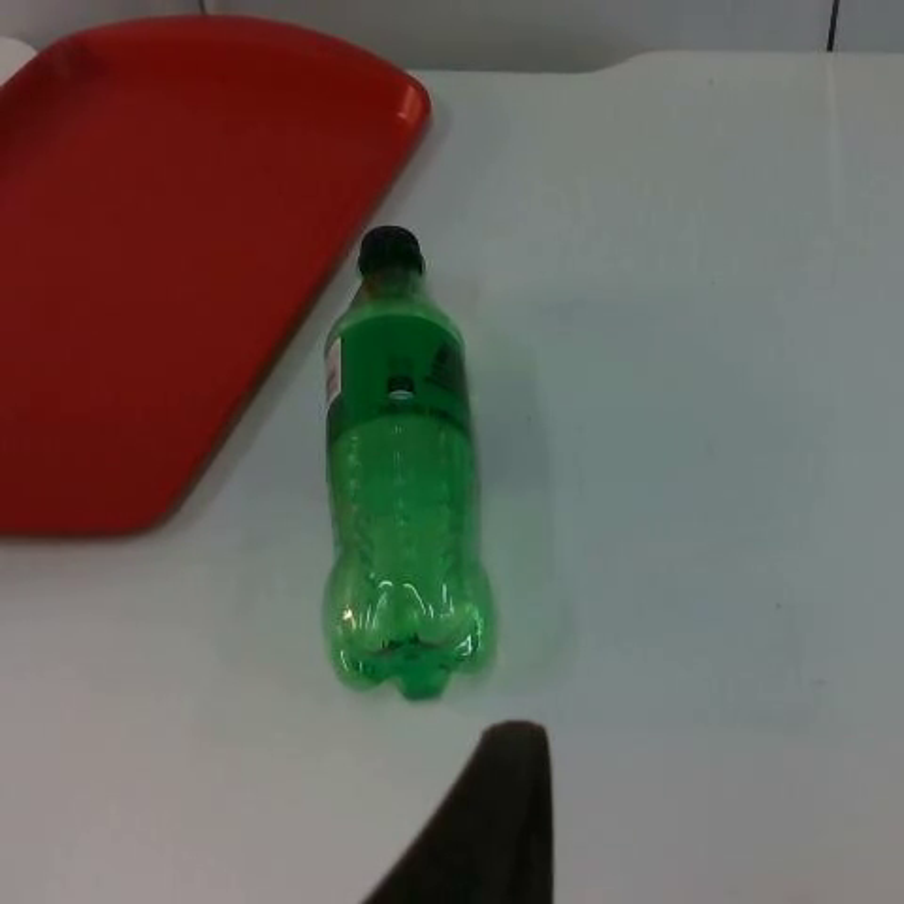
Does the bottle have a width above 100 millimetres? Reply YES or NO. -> NO
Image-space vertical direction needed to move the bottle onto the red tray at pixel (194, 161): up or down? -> up
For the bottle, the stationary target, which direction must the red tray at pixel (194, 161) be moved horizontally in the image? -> right
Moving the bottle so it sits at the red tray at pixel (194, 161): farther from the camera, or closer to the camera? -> farther
